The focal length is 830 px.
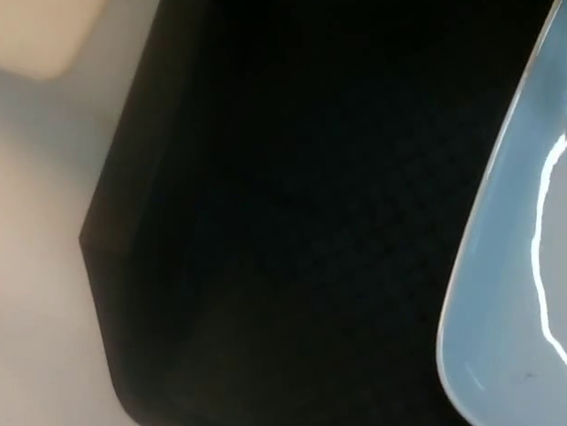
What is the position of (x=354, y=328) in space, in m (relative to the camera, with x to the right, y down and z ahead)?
(0.029, 0.048, 0.343)

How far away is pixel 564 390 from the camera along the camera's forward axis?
306mm

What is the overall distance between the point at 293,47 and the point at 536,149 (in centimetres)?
12.1

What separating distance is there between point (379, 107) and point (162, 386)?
0.155 meters

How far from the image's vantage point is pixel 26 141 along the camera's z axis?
42.9 cm

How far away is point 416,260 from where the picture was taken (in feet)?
1.110

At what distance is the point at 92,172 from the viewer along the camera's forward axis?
1.352ft

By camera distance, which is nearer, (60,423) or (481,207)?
(481,207)

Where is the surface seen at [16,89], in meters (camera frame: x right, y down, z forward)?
(-0.132, -0.062, 0.438)

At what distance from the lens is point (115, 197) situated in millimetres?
373

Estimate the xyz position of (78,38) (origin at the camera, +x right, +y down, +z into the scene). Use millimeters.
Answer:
(-100, -85, 427)

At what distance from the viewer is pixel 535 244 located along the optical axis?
1.056ft

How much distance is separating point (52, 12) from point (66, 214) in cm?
9.5

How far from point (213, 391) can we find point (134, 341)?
0.042m

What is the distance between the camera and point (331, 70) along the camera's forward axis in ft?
1.213

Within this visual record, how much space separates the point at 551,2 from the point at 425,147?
8.0 cm

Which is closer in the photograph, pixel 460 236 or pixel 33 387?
pixel 460 236

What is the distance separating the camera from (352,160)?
14.10 inches

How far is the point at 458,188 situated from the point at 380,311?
0.198ft

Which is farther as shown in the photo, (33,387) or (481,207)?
(33,387)

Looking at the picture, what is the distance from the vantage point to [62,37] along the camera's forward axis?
0.422m
